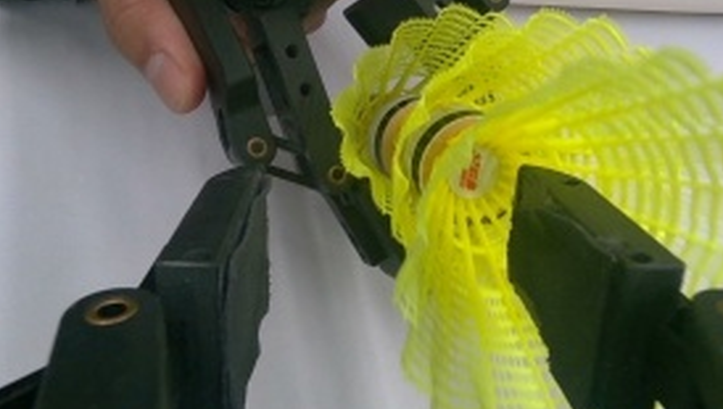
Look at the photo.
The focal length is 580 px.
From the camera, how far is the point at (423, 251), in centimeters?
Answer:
approx. 13.9 centimeters
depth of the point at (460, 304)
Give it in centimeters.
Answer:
approx. 14.0 centimeters
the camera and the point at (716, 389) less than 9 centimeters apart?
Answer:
yes
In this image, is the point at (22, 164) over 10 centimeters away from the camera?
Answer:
yes
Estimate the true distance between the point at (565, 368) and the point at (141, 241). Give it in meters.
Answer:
approx. 0.160 meters
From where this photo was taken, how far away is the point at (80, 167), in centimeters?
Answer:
approx. 21.0 centimeters
